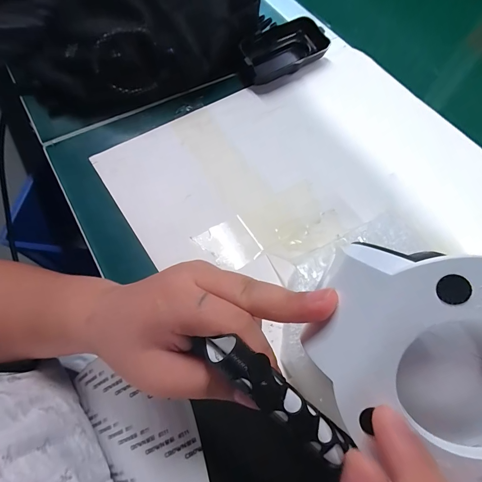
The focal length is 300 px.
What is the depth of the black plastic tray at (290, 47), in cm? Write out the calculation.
Endpoints: (239, 72), (323, 30)
Real size ≈ 11.1 cm
Apparent size = √((323 - 239)² + (72 - 30)²) = 94 px
Depth = focal length × real size / apparent size = 300 × 11.1 / 94 = 35.4 cm
